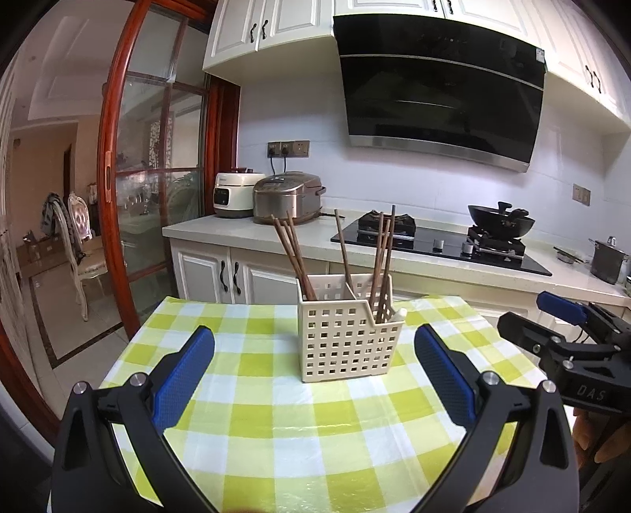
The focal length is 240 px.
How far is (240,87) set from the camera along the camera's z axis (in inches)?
47.72

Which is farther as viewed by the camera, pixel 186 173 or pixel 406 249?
pixel 186 173

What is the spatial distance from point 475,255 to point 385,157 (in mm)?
667

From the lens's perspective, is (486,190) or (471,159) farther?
(486,190)

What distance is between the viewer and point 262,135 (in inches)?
50.33

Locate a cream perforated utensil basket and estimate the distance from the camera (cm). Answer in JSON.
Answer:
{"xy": [347, 347], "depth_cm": 31.9}

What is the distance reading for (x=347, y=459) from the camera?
0.212 m

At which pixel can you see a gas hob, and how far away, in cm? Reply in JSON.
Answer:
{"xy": [438, 245], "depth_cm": 68.5}

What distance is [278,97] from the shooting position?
3.841 feet

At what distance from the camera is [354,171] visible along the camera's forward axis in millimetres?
1170

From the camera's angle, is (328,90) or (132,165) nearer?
(132,165)

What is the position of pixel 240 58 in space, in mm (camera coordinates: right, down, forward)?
(-359, -974, 840)

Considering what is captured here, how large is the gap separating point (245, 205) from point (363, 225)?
573 millimetres

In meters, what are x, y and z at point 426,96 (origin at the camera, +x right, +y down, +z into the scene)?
(0.454, -0.665, 0.748)

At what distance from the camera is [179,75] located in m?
0.889

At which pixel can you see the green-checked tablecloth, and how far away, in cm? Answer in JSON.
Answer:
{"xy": [276, 426], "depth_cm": 25.7}

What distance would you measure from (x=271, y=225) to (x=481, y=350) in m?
0.852

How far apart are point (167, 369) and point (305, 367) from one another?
11.10 inches

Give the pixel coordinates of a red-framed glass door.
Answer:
[158, 197]

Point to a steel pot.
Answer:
[607,261]

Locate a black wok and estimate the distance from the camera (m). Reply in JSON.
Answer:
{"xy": [501, 221], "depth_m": 0.652}

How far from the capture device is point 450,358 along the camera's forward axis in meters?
0.079

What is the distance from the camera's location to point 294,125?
1198 mm
